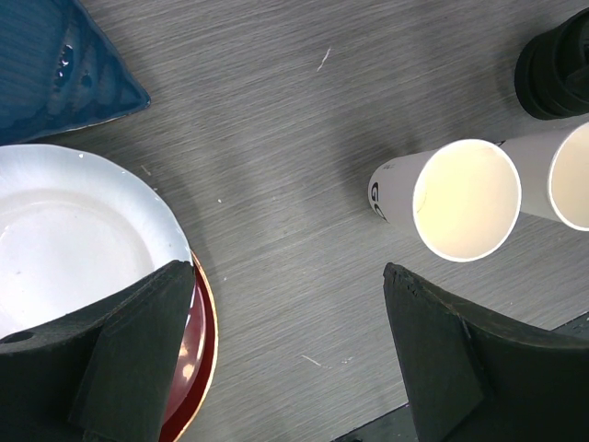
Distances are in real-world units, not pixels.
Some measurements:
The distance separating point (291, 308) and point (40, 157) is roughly 24 cm.
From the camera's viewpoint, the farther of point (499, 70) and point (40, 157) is point (499, 70).
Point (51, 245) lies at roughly 29 cm from the camera.
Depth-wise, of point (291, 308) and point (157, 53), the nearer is point (157, 53).
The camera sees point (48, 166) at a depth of 26 cm.
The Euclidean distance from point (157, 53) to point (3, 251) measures 20 cm.
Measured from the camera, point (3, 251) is 28 cm away.
